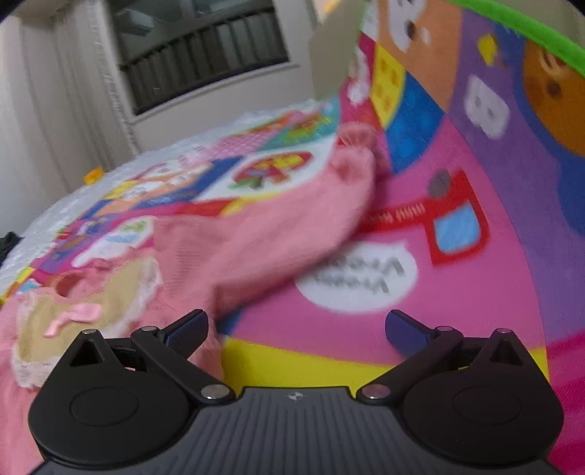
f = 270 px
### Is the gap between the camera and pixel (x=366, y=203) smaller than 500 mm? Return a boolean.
true

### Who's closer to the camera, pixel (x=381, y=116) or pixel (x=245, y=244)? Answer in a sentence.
Pixel (x=245, y=244) is closer to the camera.

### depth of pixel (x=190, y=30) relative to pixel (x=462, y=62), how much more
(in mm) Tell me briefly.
Estimated 1407 mm.

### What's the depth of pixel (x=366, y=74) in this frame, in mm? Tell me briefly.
361 mm from the camera.

